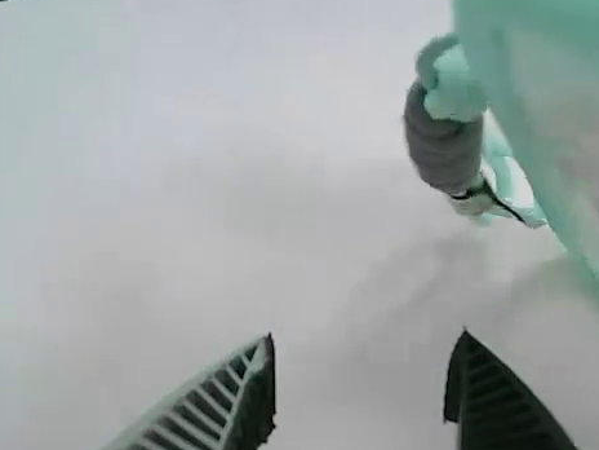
**What's the z-distance of the bare table at (127, 188) from the camera in centimetres? Tell me briefly.**
32.1 cm.

**Tell me the distance from the camera to pixel (230, 411). Report lengths in centimetres. Tell me briefly.**
Approximately 10.6 cm.

**Measure the straight-line distance from pixel (105, 356) to the bare table at (127, 188). Report lengths in centimetres. Tell me briefly.**
Close to 9.2 cm.

**What's the camera depth reading for pixel (298, 16) in centimetres? Answer in a sentence.**
It's about 33.6 cm away.

**Can you measure pixel (261, 30) to pixel (407, 186) in centimetres? Tell me briefly.**
Around 13.6 cm, point to point.

**the depth at pixel (311, 335) in centimetres? Answer in a sentence.**
It's 25.7 cm away.

